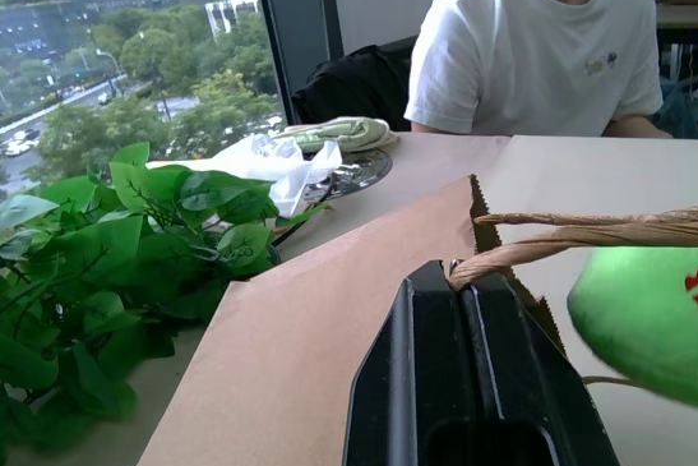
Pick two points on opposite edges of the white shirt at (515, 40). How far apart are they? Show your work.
Physical size: about 42.7 cm
Edge pixels: (418, 39), (656, 42)
Size in pixels = sqrt((656 - 418)^2 + (42 - 39)^2) = 238 px
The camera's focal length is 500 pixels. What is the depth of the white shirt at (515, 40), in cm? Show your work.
Depth = focal length * physical size / size in pixels = 500 * 42.7 / 238 = 89.7 cm
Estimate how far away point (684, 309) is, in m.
0.114
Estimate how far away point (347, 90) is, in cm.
87.2
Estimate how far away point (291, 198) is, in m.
0.529
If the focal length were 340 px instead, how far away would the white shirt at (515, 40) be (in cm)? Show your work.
Depth = focal length * physical size / size in pixels = 340 * 42.7 / 238 = 61.0 cm
